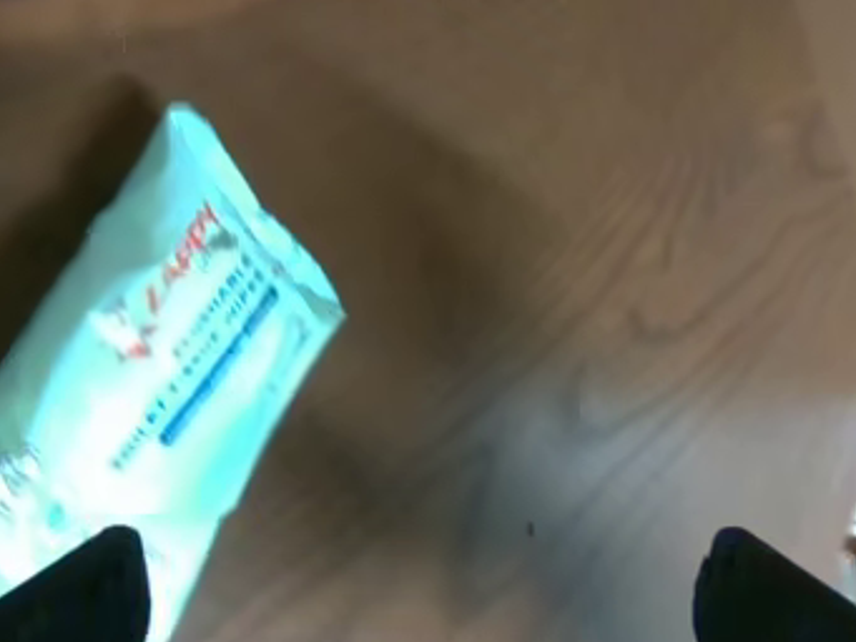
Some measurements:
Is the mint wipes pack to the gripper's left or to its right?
left

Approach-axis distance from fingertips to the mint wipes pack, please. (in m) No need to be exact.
roughly 0.07 m

